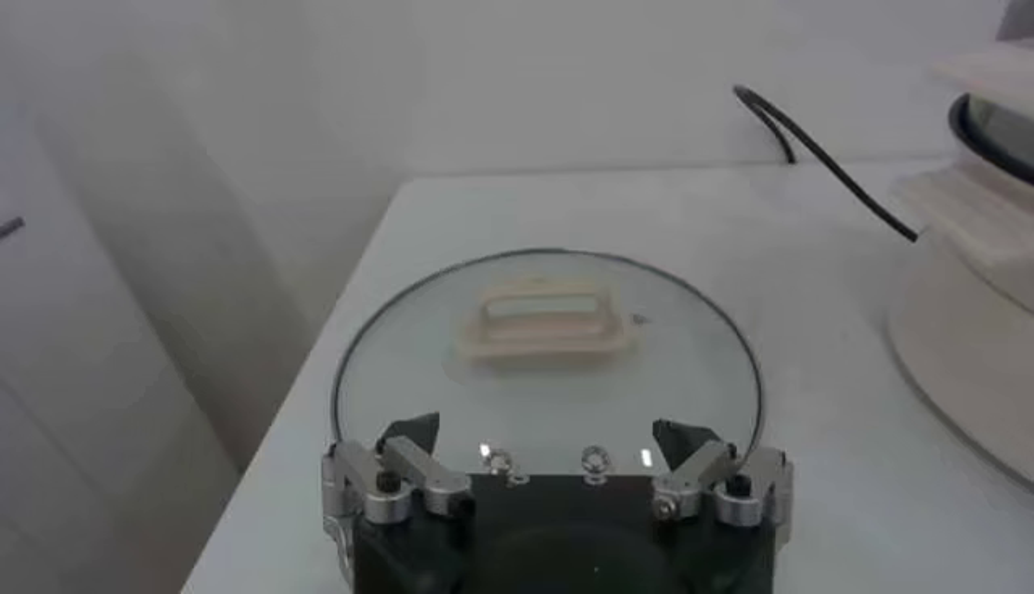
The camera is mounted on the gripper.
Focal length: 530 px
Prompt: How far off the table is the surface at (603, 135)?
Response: It's 40 millimeters up.

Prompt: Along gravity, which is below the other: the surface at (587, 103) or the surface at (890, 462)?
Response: It's the surface at (890, 462).

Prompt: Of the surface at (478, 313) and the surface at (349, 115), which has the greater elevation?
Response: It's the surface at (349, 115).

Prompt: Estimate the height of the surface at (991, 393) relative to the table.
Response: Its height is 39 millimeters.

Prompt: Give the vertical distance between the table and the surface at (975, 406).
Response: Its height is 27 millimeters.

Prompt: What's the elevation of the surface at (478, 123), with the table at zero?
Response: It's 61 millimeters up.

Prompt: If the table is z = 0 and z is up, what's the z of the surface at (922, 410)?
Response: Its height is 0 millimeters.

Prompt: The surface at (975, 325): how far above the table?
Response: It's 65 millimeters up.

